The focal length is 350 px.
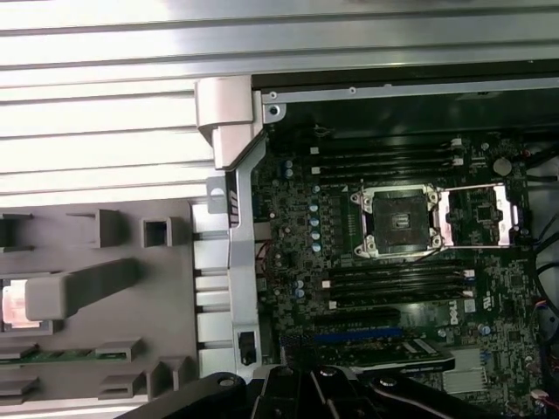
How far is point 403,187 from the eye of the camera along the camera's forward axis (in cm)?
36.5

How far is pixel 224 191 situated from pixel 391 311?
235 millimetres

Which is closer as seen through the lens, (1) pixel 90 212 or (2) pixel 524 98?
(2) pixel 524 98

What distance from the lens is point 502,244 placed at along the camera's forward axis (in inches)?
12.69

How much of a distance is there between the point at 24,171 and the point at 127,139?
0.119 m

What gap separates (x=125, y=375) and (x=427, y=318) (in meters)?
0.326

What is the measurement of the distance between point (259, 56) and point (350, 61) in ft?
0.336

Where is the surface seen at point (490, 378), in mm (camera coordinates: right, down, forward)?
(225, 175, 363)

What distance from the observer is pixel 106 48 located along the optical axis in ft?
1.260

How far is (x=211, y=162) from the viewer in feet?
1.261

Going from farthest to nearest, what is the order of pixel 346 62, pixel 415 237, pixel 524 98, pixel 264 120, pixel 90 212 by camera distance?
pixel 346 62 → pixel 415 237 → pixel 90 212 → pixel 524 98 → pixel 264 120

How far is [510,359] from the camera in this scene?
36.5 centimetres

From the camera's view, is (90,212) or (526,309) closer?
(90,212)

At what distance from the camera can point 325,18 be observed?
0.390 m

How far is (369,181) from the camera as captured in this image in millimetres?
365

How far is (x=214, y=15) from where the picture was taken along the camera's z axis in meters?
0.388

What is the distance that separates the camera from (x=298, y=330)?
14.16 inches

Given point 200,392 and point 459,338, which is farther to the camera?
point 459,338

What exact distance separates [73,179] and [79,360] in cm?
19.1

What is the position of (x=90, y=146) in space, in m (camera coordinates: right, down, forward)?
(-0.207, -0.074, 0.381)

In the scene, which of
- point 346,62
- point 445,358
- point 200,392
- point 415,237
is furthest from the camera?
point 346,62

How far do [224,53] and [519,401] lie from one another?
497mm

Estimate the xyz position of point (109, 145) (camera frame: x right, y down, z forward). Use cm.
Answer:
(-18.6, -7.5, 38.1)
